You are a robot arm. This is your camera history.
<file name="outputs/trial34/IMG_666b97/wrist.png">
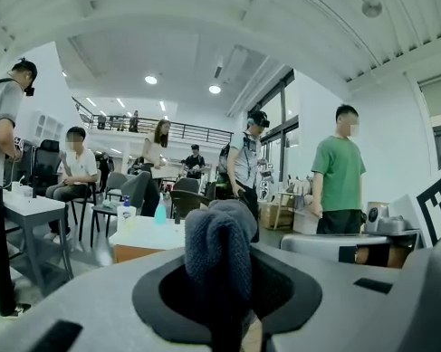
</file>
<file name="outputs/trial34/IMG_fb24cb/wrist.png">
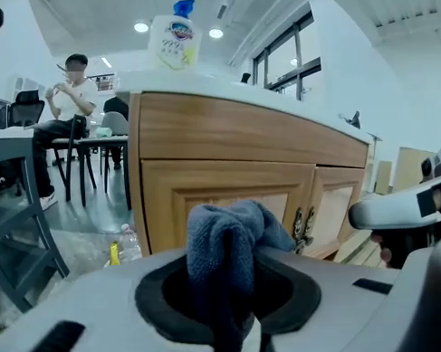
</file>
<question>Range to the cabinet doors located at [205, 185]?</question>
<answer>0.6 feet or so.</answer>
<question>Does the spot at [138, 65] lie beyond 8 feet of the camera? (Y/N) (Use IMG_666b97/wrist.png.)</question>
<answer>Y</answer>
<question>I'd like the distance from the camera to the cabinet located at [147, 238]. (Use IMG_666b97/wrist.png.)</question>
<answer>Maybe 2.0 feet.</answer>
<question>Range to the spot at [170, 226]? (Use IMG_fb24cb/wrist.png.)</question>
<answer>Roughly 0.5 feet from the viewpoint.</answer>
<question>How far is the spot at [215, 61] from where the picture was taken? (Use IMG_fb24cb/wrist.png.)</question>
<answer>I'd estimate 15.6 feet.</answer>
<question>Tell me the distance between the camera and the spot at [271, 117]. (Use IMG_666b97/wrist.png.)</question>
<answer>About 14.5 feet.</answer>
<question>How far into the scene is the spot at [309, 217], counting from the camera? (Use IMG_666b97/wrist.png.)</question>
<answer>Approximately 6.9 feet.</answer>
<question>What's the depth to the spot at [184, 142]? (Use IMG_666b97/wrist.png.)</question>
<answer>Depth: 19.8 feet.</answer>
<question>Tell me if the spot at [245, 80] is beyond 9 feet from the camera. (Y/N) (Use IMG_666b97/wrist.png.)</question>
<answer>Y</answer>
